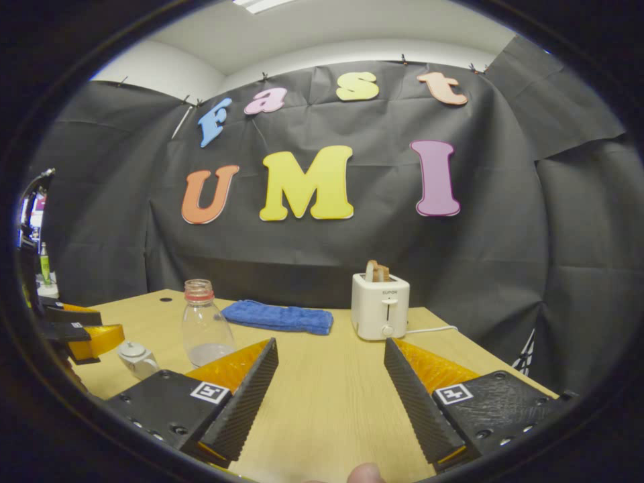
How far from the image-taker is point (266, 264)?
0.760 m

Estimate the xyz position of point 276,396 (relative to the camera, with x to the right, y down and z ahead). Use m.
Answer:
(-0.078, 0.276, 0.252)

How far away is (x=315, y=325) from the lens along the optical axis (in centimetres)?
53.8

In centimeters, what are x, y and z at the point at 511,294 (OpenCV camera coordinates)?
(62.3, 19.5, 48.5)

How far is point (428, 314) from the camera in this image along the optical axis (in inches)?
23.33

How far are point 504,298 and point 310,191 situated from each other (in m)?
0.805

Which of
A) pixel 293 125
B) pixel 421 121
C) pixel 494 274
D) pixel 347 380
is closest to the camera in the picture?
pixel 347 380

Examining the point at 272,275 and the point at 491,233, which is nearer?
the point at 491,233

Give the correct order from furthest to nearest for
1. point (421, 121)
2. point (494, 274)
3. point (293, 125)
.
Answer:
point (293, 125) > point (421, 121) > point (494, 274)

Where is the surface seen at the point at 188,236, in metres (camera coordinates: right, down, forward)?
(-0.628, -0.030, 0.877)

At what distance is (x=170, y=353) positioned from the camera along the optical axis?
31.2 cm

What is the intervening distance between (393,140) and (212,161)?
2.837 feet

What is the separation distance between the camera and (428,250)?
624 mm

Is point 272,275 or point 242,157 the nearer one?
point 272,275

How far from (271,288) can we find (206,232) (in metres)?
0.411

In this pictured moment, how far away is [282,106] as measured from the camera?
86.2 cm

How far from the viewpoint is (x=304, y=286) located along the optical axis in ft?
2.407

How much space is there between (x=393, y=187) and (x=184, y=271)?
0.981m

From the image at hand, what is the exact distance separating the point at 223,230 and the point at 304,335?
585 mm

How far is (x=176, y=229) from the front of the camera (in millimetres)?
899

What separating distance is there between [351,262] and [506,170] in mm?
687

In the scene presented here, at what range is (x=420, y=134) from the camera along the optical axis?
0.649m

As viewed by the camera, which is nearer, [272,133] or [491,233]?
[491,233]
